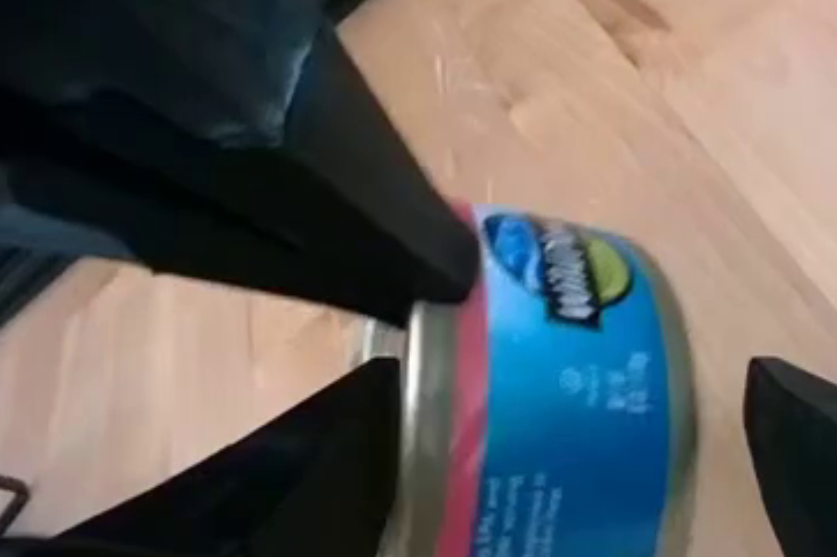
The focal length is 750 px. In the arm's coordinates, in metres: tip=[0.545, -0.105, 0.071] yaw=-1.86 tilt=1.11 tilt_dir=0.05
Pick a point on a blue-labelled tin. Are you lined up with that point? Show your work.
Blue-labelled tin: at (563, 410)
Spot straight below the gripper: (582, 387)
Offset right in the picture ≈ 0.004 m
Offset up in the picture ≈ -0.008 m
Picture right, in the arm's axes = (cos(yaw), sin(yaw)) = (cos(-1.86), sin(-1.86)) = (-0.285, -0.958)
Picture up, in the arm's axes = (-sin(yaw), cos(yaw)) = (0.958, -0.285)
Move = offset right · picture right + offset up · picture up = 0.004 · (-0.285, -0.958) + (-0.008) · (0.958, -0.285) = (-0.009, -0.002) m
New position = tip + move = (0.545, -0.105) + (-0.009, -0.002) = (0.536, -0.107) m
Distance to move = √((-0.009)² + (-0.002)²) = 0.009 m
Lined up (within 0.02 m)? 0.009 < 0.02, so yes
